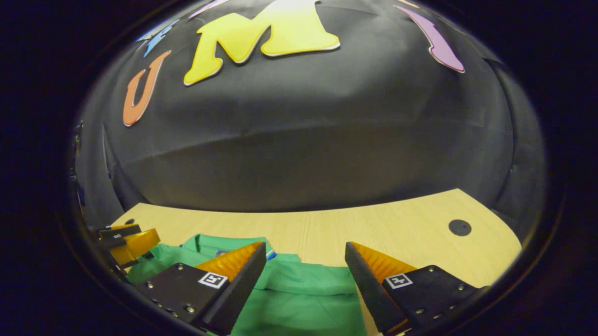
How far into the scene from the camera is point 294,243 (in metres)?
0.226

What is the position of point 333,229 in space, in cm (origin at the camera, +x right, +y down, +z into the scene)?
(5.7, 11.6, 24.4)

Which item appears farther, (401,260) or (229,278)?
(401,260)

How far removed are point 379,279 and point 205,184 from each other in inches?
14.54

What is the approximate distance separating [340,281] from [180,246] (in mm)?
278

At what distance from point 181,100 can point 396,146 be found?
478 mm

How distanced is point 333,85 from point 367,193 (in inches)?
9.58

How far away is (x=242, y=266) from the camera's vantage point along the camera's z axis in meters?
0.091

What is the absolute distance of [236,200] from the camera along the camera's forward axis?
33.0 cm

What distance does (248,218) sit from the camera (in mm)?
305

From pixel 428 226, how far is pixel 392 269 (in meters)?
0.200

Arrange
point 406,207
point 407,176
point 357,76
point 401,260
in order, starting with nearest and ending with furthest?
1. point 401,260
2. point 357,76
3. point 406,207
4. point 407,176

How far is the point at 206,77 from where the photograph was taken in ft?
0.819

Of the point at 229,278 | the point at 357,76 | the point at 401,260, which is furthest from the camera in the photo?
the point at 357,76

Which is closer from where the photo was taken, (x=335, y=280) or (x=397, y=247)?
(x=335, y=280)

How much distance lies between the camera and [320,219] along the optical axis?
27.6cm

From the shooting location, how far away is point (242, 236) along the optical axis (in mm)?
251

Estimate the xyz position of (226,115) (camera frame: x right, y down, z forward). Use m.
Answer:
(-0.137, -0.113, 0.266)

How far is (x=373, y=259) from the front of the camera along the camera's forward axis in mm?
95

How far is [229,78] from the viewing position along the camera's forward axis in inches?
9.73

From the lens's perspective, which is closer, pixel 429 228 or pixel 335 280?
pixel 335 280

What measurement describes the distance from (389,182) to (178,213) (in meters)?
0.529

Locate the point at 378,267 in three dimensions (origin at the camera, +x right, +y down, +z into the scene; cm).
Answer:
(5.5, 7.9, 8.1)
